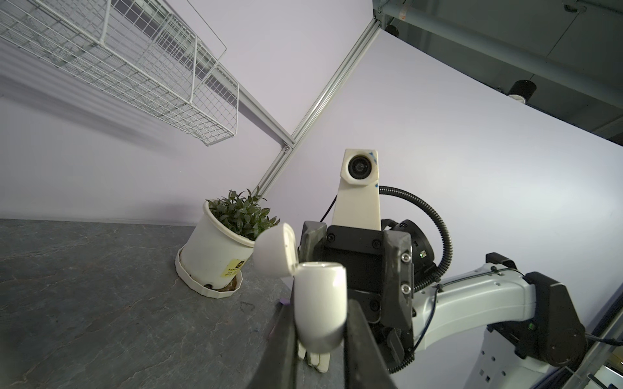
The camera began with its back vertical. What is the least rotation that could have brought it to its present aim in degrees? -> 4 deg
